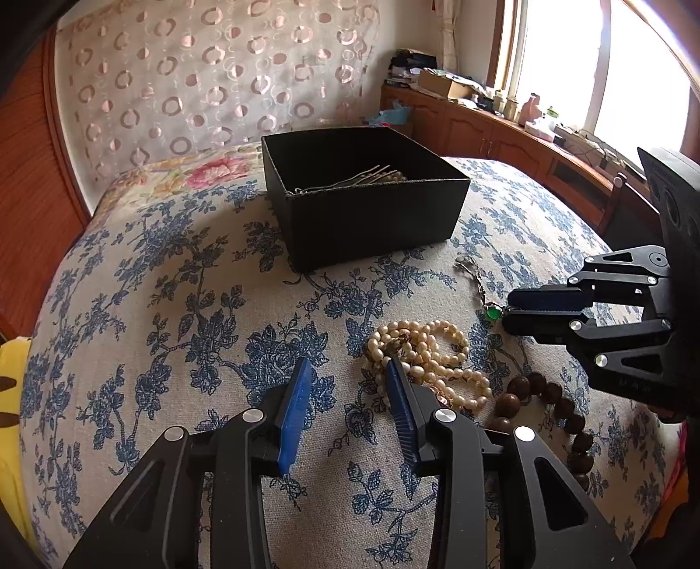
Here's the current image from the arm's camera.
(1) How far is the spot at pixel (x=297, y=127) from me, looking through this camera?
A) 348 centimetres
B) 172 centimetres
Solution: B
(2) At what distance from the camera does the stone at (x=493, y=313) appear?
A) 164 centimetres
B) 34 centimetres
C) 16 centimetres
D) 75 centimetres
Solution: C
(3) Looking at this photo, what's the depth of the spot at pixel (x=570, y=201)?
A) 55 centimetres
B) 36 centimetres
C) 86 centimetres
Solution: C
